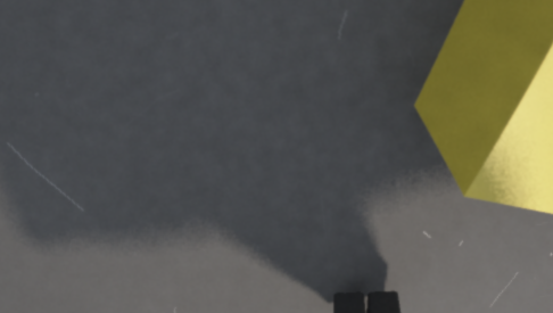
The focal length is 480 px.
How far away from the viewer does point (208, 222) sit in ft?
0.37

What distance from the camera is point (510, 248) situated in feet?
0.42

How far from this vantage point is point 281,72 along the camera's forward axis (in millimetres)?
91

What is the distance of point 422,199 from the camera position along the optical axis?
0.11 meters

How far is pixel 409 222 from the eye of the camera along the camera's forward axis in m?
0.12

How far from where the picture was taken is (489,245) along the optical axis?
0.12m

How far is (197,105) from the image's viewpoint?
94 mm

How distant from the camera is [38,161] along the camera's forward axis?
0.326ft

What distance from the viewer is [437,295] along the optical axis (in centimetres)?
13.8
